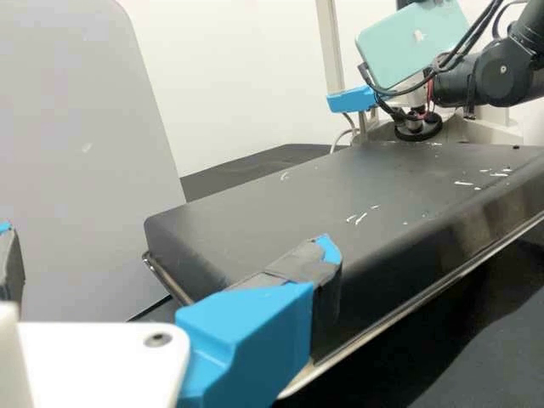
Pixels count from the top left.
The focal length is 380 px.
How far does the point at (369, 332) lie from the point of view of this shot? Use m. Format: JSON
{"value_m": 0.245}
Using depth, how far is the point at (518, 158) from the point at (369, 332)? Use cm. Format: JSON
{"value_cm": 25.8}
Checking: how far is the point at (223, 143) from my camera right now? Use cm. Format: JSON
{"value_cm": 140.4}
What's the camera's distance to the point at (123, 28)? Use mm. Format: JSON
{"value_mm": 442}
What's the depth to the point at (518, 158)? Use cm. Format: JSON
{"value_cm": 37.9}
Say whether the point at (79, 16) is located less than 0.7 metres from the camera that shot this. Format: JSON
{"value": true}
